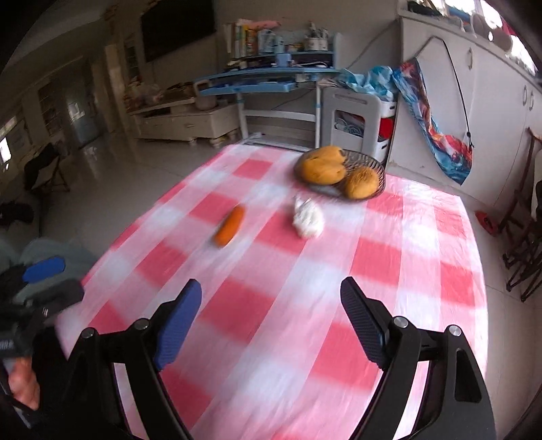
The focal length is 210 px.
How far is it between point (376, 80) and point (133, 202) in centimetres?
153.6

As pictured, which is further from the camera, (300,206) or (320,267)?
(300,206)

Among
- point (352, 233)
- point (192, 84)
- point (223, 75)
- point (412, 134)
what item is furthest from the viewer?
point (192, 84)

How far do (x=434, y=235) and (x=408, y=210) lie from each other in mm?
55

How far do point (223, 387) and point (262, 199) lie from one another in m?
0.237

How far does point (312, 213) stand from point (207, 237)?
0.427 ft

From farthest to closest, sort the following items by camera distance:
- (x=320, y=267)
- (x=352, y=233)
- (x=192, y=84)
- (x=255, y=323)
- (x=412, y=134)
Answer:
(x=192, y=84) > (x=412, y=134) > (x=352, y=233) > (x=320, y=267) > (x=255, y=323)

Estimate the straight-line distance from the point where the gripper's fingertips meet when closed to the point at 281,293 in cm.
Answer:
6.8

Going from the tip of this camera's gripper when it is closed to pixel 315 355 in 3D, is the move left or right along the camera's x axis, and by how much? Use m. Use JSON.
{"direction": "right", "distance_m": 0.035}

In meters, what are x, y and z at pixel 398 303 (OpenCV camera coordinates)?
(0.124, 0.074, 0.167)

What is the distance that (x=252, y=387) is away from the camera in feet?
0.421

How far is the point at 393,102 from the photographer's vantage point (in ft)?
2.526

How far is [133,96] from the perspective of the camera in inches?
68.58

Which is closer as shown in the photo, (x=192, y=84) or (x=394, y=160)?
(x=394, y=160)

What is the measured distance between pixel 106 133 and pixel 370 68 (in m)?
4.590

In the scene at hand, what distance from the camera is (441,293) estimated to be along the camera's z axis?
16.1cm

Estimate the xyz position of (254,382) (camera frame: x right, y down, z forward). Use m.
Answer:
(-0.013, 0.123, 0.132)

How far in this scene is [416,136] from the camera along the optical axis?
2.653 feet

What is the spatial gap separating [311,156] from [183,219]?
0.708 feet

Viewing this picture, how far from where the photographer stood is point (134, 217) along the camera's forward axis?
1.004m

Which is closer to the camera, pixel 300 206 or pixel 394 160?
pixel 300 206

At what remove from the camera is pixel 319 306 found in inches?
7.00

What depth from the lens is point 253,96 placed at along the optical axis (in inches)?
51.94

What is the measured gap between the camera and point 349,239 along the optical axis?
0.231 metres

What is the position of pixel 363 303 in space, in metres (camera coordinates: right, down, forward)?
(0.043, 0.035, 0.085)

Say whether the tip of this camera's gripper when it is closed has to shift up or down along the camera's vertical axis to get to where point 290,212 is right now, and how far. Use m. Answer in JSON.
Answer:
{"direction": "up", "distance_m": 0.056}

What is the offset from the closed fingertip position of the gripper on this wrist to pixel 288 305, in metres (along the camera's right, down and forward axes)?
(0.015, 0.035, 0.052)
